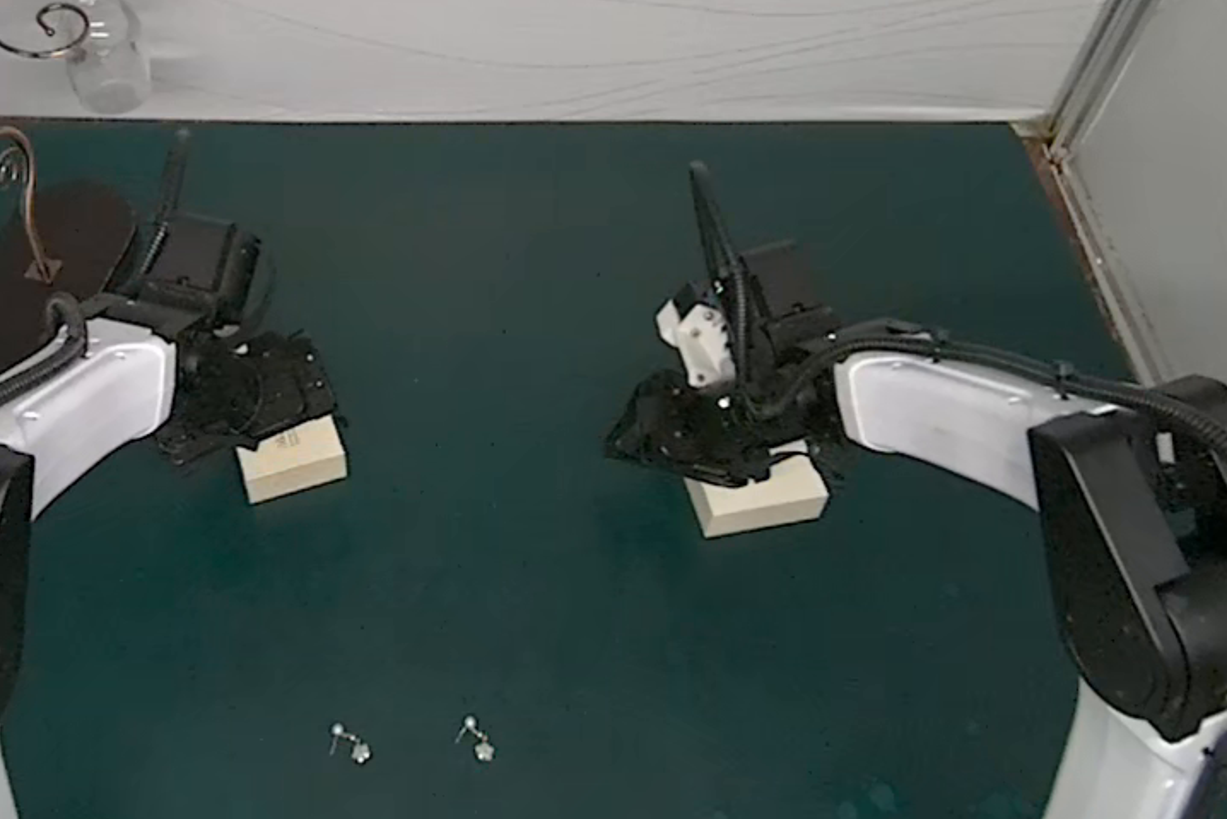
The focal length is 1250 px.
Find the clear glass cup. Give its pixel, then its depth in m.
(111, 69), 1.015 m
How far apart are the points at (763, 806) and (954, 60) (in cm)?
72.6
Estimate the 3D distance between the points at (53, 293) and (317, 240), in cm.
48.7
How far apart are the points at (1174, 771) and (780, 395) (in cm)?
27.5
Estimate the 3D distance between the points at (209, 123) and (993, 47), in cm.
77.9
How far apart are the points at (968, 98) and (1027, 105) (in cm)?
9.2
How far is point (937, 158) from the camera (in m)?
1.25
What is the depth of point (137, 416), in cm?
67.3
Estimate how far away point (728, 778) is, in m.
0.85
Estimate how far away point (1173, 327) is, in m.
1.15
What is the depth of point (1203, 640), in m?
0.51
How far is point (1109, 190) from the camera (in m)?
1.23
